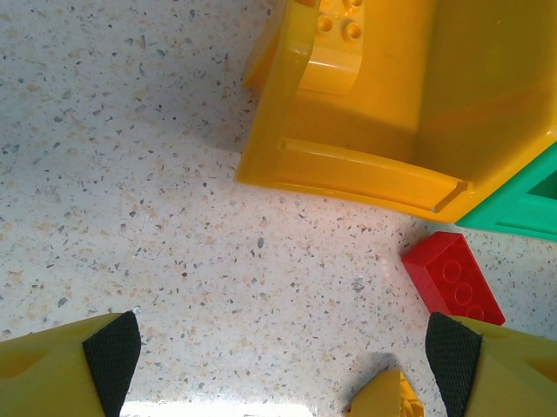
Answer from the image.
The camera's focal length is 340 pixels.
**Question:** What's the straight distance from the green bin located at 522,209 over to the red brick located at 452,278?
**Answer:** 2.0 inches.

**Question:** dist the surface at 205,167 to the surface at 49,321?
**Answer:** 3.9 inches.

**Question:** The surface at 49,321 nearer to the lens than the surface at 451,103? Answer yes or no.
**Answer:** Yes.

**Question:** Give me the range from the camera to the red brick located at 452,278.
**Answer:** 7.5 inches.

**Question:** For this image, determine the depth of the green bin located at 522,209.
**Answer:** 6.9 inches.

